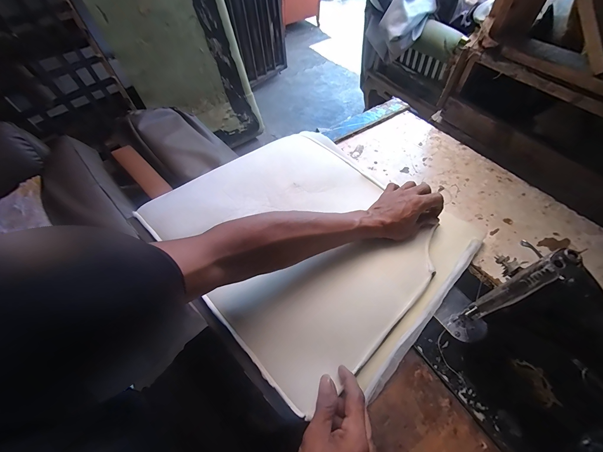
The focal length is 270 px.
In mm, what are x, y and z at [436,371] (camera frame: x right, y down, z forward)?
(186, 201, 370)

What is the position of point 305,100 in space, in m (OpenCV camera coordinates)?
(0.029, -0.973, 2.075)

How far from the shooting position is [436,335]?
1.288 ft

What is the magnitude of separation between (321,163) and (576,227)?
477 mm

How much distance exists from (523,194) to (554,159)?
15.4cm

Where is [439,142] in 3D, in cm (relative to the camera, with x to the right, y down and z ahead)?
(32.6, -19.8, 63.4)

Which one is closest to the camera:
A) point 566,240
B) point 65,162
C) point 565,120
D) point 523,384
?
point 523,384

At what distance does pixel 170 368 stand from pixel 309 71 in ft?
8.275

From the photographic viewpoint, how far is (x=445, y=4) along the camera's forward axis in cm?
121.2

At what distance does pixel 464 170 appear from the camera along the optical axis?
1.896 ft

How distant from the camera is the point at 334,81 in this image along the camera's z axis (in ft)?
7.687

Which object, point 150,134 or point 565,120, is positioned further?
point 150,134

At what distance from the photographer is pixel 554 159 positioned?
23.24 inches

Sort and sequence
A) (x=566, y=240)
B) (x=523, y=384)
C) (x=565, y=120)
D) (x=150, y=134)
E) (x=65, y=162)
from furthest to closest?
(x=150, y=134) → (x=65, y=162) → (x=565, y=120) → (x=566, y=240) → (x=523, y=384)

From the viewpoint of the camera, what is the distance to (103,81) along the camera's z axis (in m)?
1.201

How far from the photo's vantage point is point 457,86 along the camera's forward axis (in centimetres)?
65.3

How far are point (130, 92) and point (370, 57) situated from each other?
4.529 feet

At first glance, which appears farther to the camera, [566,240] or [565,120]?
[565,120]

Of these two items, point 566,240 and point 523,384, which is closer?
point 523,384

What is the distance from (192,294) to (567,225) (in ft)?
2.083

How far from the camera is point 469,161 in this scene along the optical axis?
1.944 ft

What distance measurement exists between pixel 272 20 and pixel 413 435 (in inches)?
99.06

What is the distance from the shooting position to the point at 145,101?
137.4cm
